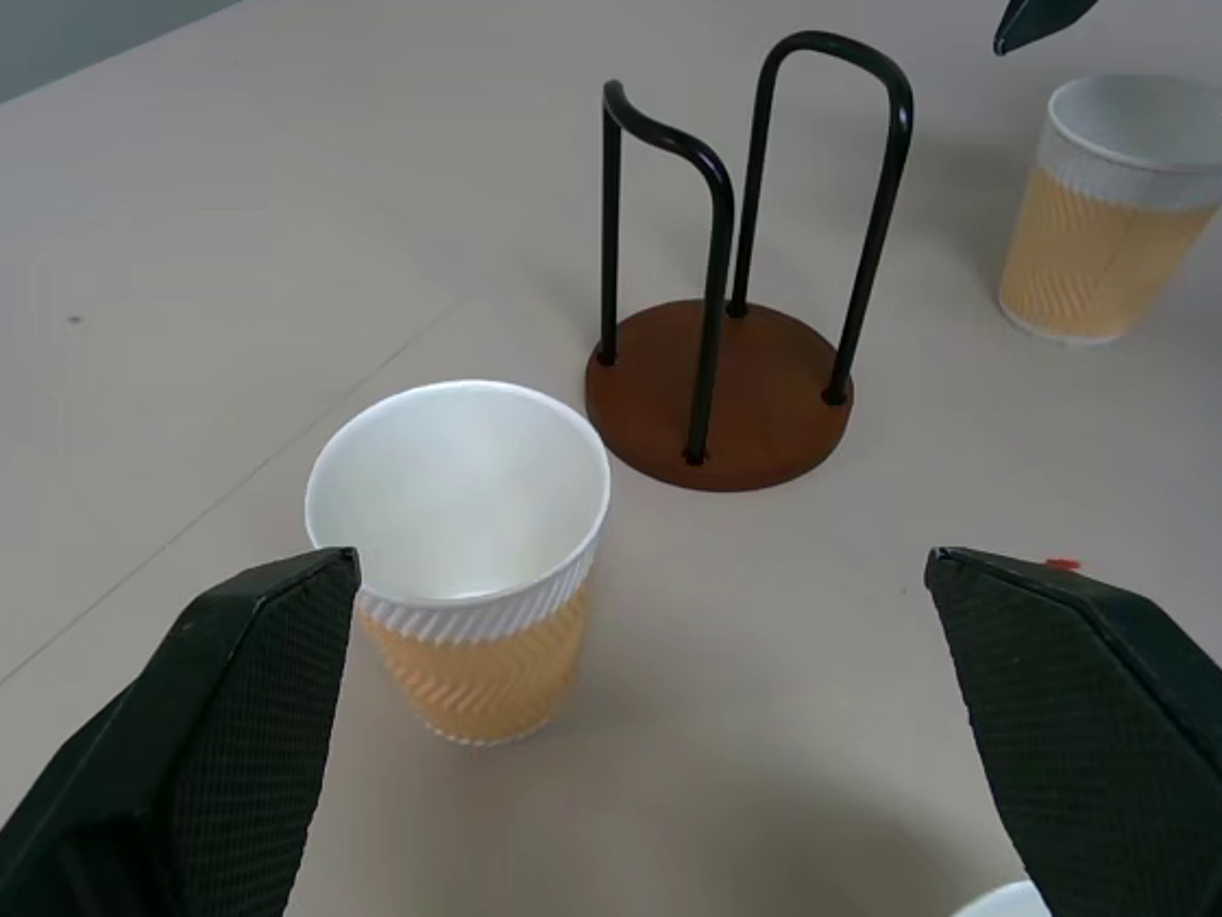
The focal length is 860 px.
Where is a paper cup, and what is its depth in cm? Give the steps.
Location: (469, 486)
Edges: (417, 711), (479, 381)
Size in the image = sqrt((479 - 417)^2 + (711 - 381)^2) = 336 px
Physical size: about 9.1 cm
Distance from the camera = focal length * physical size / size in the image = 860 * 9.1 / 336 = 23.3 cm
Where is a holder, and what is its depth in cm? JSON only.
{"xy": [774, 423], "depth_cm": 32.4}
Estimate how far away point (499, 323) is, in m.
0.378
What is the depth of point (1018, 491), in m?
0.304
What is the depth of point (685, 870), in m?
0.231
